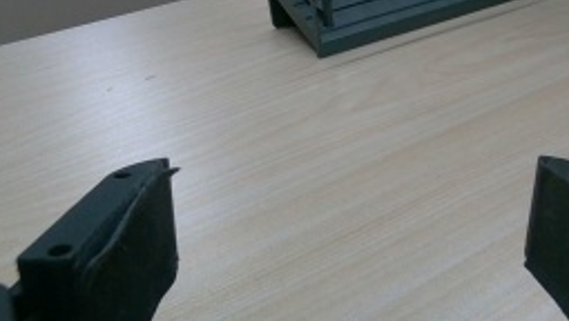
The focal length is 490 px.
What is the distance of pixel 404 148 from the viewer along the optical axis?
29.3cm

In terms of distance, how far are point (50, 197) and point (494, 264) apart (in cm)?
25.2

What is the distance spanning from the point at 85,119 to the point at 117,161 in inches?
3.11

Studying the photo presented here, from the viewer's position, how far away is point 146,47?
50.3 centimetres

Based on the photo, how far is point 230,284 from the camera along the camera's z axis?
8.77 inches

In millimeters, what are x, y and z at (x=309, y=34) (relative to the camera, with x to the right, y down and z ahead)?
(23, -113, 433)

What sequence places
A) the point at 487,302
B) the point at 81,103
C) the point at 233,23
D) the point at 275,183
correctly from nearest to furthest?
the point at 487,302 → the point at 275,183 → the point at 81,103 → the point at 233,23

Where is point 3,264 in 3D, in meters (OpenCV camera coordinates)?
(-0.144, 0.053, 0.258)

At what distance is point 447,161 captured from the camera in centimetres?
27.7

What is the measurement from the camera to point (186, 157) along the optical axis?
0.318 metres

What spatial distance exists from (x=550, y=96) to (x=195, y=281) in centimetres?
26.3

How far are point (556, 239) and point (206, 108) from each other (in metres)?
0.310

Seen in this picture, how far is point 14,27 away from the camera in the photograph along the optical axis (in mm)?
1655

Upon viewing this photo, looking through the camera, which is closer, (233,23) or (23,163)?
(23,163)

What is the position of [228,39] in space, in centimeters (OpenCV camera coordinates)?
(-5.6, -12.4, 49.6)

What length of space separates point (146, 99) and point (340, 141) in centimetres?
17.6

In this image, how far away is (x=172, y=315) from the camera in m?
0.213

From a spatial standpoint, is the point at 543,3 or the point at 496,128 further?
the point at 543,3

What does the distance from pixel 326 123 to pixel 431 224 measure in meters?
0.118

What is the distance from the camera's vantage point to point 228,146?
12.71 inches

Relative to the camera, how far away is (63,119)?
15.30 inches

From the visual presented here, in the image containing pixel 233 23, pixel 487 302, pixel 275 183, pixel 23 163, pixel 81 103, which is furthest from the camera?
pixel 233 23
